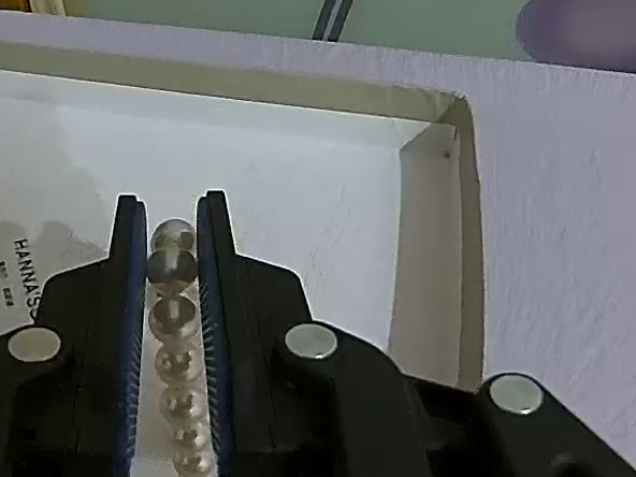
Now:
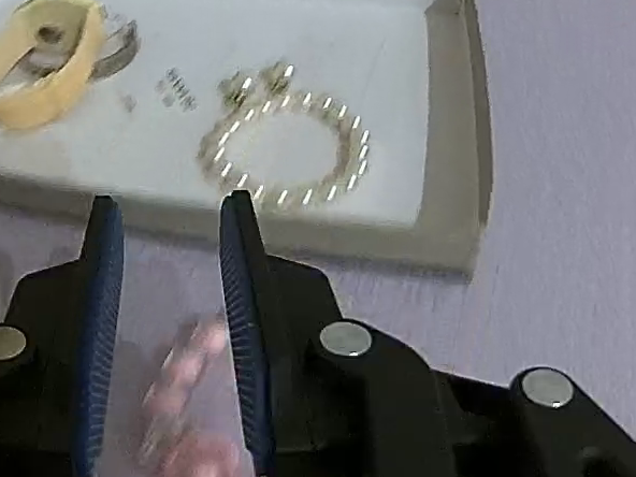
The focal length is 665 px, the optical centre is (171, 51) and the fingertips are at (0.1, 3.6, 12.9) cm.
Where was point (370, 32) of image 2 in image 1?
[329, 174]
